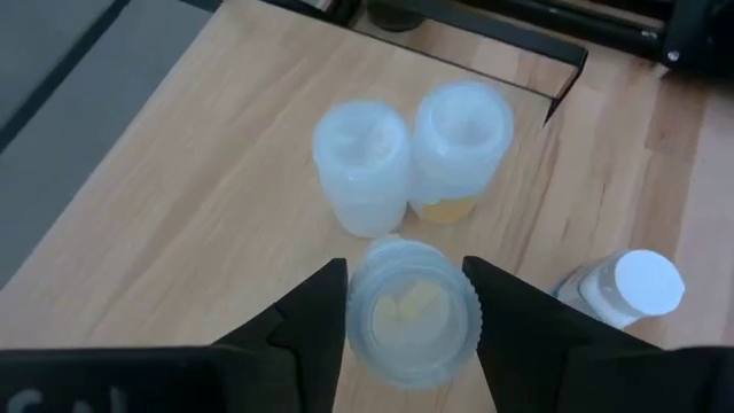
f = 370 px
From the camera's view, if a tape measure were pulled out from the small bottle at (625, 288) to reach the gripper, which way would it extend, left or right?
left
Is it false that the small bottle at (625, 288) is closer to the camera than the white bottle at (360, 133)?
yes
In a left-right flipped copy of this picture, which side would the white bottle at (360, 133) be on relative to the small bottle at (625, 288), right or left?
right
